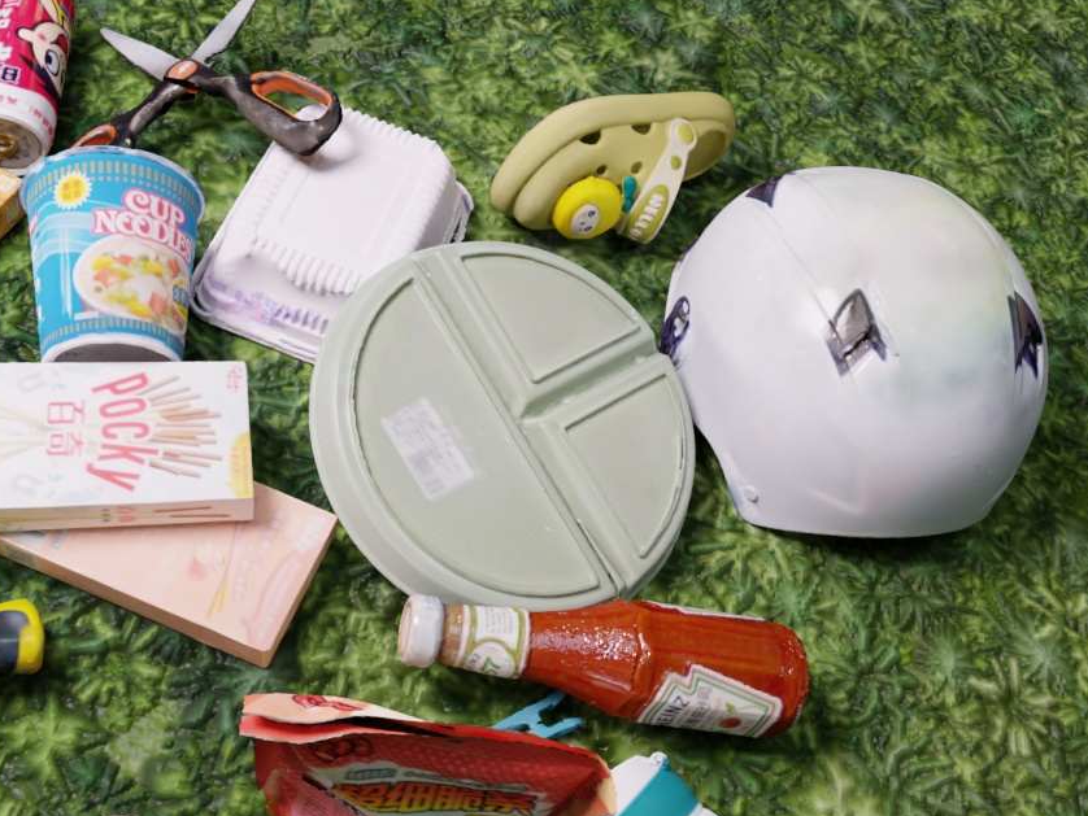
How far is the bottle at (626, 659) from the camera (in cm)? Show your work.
Edge pixels: (399, 625), (808, 687)
Actual size ≈ 20.7 cm
Size in pixels = sqrt((808 - 399)^2 + (687 - 625)^2) = 414 px
Focal length ≈ 1190 px
Depth = focal length * actual size / size in pixels = 1190 * 20.7 / 414 = 59.5 cm
